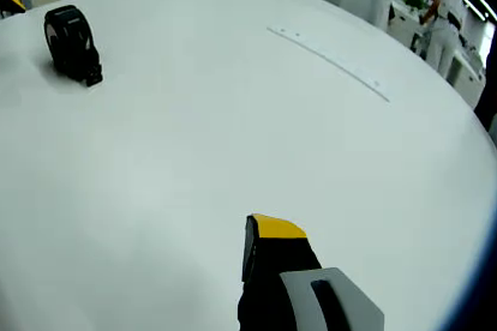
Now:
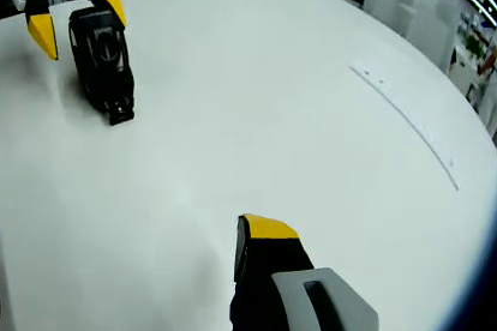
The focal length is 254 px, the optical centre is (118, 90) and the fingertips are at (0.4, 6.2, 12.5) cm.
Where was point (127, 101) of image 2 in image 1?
[96, 69]
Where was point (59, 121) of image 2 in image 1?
[40, 103]
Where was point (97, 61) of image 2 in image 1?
[73, 43]
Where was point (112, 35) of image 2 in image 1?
[81, 22]
